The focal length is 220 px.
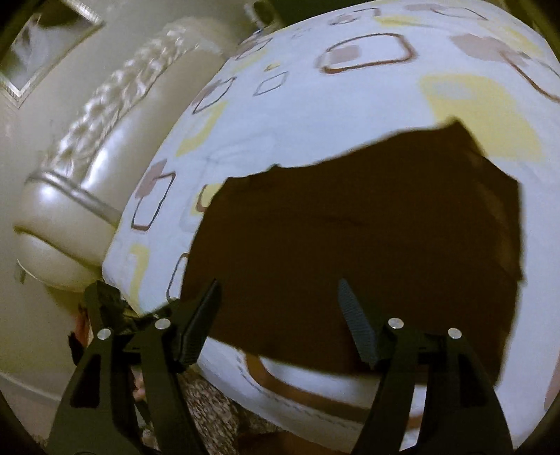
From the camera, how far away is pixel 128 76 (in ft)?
2.386

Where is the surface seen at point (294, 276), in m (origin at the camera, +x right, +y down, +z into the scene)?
(0.015, 0.052, 0.227)

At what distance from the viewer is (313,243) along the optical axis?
23.1 cm

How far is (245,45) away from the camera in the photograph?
1173 millimetres

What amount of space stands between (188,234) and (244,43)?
167.7cm

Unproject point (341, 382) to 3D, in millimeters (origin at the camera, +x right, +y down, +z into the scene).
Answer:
(54, 138, 151)

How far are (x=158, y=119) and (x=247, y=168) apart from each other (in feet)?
2.665

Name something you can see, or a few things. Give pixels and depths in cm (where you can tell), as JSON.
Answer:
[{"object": "cloth", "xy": [368, 245], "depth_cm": 19.6}, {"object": "padded cream headboard", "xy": [87, 174]}]

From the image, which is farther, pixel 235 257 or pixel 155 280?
pixel 155 280

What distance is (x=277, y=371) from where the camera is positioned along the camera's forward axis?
188 millimetres

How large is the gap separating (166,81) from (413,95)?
1.175m

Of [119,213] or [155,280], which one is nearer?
[155,280]

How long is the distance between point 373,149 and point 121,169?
0.952m

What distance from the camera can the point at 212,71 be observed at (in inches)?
40.26

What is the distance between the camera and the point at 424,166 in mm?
191

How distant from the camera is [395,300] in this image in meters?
0.160

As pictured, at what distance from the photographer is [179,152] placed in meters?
0.681

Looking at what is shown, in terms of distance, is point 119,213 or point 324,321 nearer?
point 324,321
